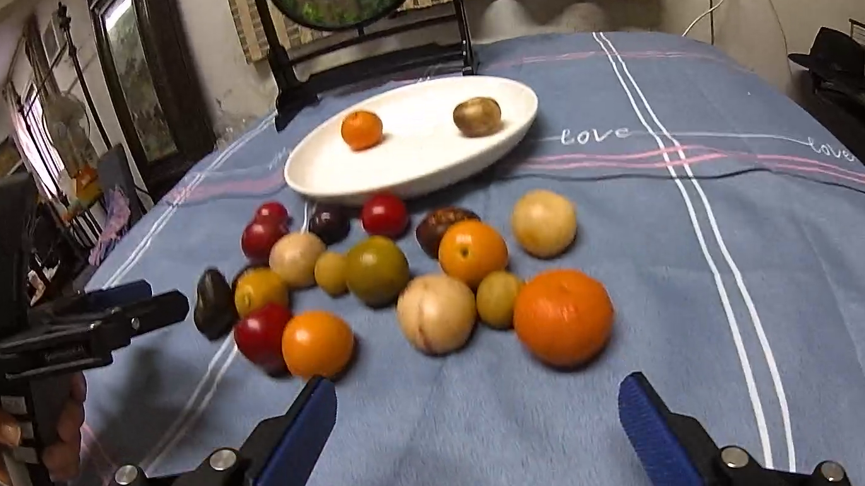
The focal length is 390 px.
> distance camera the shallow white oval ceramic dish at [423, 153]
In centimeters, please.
35 cm
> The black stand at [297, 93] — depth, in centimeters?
61 cm
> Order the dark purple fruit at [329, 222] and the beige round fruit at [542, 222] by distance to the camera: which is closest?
The beige round fruit
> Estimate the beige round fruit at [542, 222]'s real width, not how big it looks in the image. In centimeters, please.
4 cm
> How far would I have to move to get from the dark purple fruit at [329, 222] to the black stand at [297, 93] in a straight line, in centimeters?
50 cm
